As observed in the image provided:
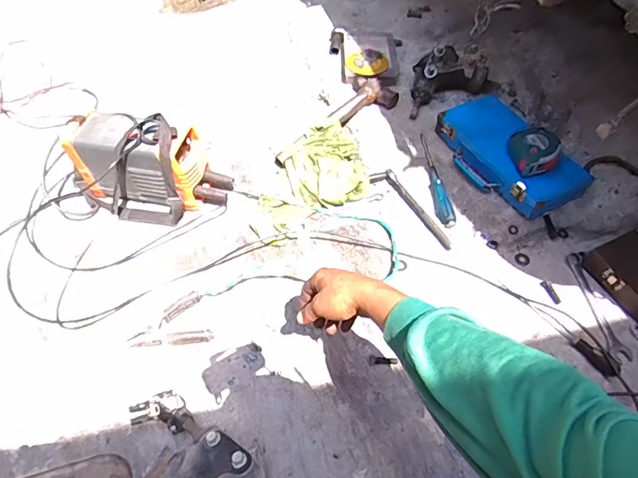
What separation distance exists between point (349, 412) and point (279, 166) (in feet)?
1.83

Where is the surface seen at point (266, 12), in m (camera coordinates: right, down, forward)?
(-0.182, -0.787, 1.497)

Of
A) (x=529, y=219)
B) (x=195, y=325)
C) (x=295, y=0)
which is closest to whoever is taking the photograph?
(x=195, y=325)

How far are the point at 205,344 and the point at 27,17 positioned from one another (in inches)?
56.42

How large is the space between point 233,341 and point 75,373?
0.27 meters

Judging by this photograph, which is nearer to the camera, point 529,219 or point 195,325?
point 195,325

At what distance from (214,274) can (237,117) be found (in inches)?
20.21

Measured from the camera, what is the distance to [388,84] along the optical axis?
3.707ft

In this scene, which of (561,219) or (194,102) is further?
(194,102)

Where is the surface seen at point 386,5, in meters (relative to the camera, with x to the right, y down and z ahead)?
(0.228, -0.794, 1.465)

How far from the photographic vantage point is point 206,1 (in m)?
1.60

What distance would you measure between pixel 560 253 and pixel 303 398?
56.6cm

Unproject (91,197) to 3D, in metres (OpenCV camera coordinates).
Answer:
(-0.505, -0.093, 0.956)

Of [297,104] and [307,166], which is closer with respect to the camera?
[307,166]

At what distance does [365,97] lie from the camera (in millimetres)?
1071

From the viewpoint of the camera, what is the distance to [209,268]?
32.76 inches

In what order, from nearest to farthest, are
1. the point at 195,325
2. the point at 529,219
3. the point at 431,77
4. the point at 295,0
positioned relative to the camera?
the point at 195,325 → the point at 529,219 → the point at 431,77 → the point at 295,0

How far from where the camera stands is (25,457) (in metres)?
0.65

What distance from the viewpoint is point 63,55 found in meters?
1.33

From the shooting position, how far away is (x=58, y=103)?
1187 mm

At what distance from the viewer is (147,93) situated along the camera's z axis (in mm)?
1217

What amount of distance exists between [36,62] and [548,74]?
151.6cm

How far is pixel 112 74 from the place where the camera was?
50.55 inches
